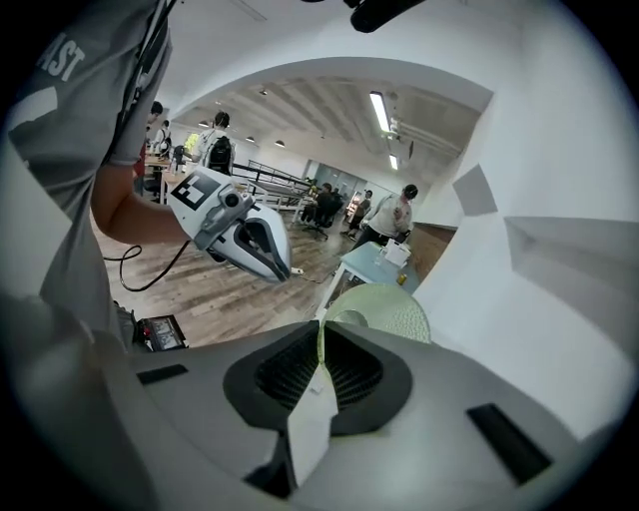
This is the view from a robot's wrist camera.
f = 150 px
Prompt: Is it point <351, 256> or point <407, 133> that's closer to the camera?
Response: point <351, 256>

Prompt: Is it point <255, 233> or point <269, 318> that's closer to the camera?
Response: point <255, 233>

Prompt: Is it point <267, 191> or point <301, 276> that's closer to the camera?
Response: point <301, 276>

